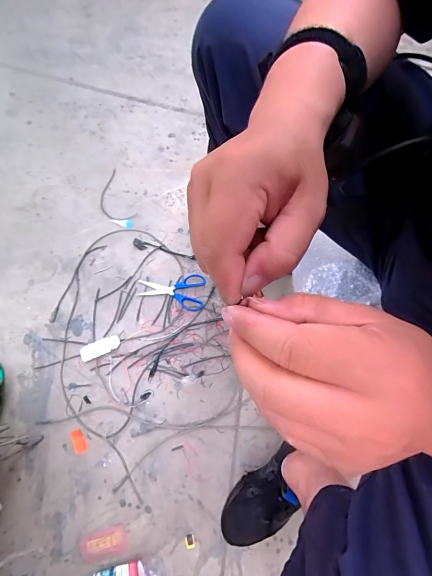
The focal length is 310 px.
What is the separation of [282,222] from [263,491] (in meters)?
0.560

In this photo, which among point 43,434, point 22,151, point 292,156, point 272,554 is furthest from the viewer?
point 22,151

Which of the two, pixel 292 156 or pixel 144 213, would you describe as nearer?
pixel 292 156

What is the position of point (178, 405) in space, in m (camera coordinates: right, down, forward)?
(-0.082, 0.258, 0.685)

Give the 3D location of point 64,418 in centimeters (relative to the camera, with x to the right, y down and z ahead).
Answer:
(-33.2, 28.5, 68.4)

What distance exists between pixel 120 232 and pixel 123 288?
0.155 metres

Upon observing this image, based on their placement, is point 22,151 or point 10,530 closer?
point 10,530

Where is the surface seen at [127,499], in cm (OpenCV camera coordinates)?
(-18.1, 43.3, 63.9)

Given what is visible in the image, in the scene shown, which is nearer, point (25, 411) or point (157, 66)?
point (25, 411)

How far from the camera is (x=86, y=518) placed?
632 millimetres

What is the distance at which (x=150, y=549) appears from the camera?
60.9 centimetres

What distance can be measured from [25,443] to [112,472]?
19.4 cm

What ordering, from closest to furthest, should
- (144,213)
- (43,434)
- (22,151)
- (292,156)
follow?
1. (292,156)
2. (43,434)
3. (144,213)
4. (22,151)

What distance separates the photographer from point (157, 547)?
2.002 ft

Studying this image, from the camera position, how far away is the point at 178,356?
714 millimetres

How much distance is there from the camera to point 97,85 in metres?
0.954

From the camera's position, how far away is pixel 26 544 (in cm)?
62.0

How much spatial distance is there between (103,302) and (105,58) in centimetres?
76.8

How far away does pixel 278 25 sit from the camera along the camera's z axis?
314 millimetres

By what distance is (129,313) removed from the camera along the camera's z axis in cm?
74.6

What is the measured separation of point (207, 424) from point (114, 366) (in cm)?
24.7

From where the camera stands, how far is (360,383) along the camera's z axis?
0.121 meters

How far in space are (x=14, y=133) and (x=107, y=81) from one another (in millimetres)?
316
